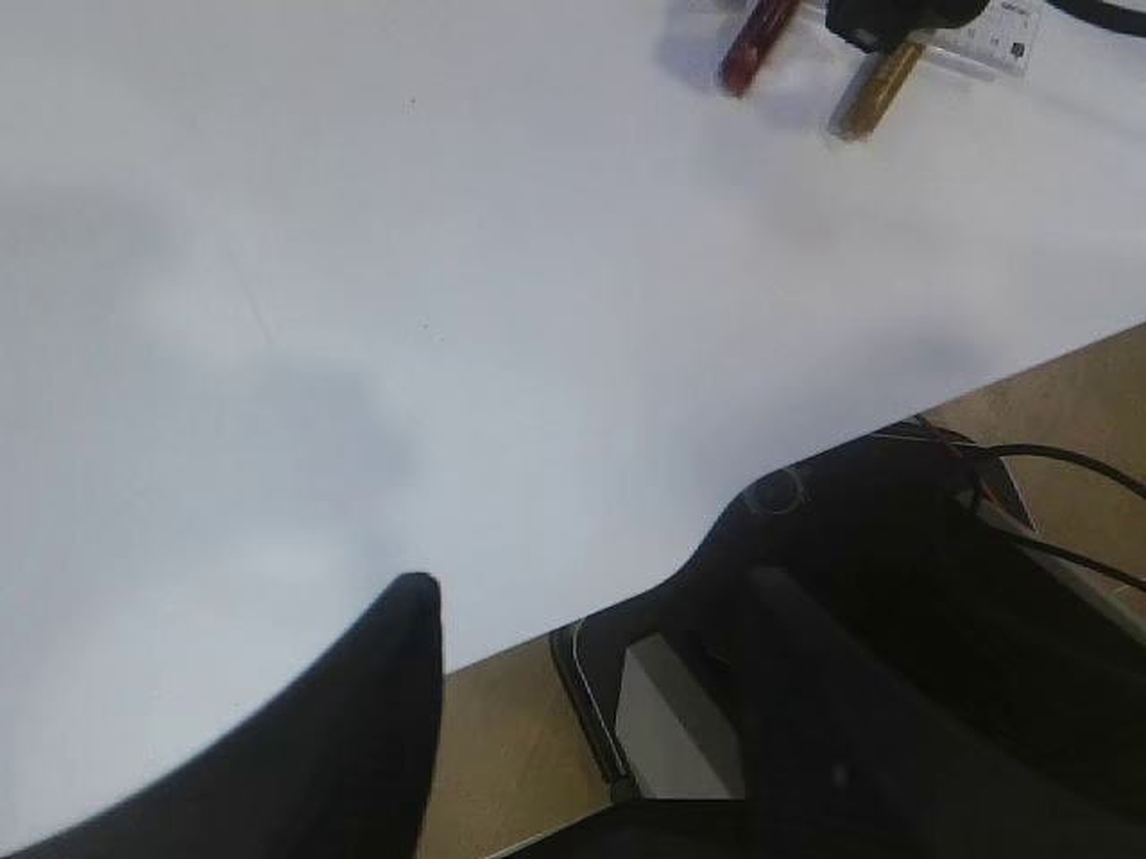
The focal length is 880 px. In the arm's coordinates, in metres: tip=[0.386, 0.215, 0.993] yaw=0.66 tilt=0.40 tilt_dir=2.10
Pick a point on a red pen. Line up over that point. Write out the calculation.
Red pen: at (756, 38)
Spot straight below the gripper: (551, 498)
Error right in the image: about 0.080 m
Error up in the image: about 0.183 m
Image right, in the arm's axes = (cos(yaw), sin(yaw)) = (cos(0.66), sin(0.66)) = (0.790, 0.613)
Image up, in the arm's axes = (-sin(yaw), cos(yaw)) = (-0.613, 0.790)
Move = error right * image right + error up * image up = 0.080 * (0.790, 0.613) + 0.183 * (-0.613, 0.790) = (-0.049, 0.194) m
New position = tip + move = (0.386, 0.215) + (-0.049, 0.194) = (0.337, 0.409) m
Distance to move = sqrt((-0.049)^2 + 0.194^2) = 0.200 m
Lined up before moving (within 0.02 m)? 0.200 >= 0.02, so no
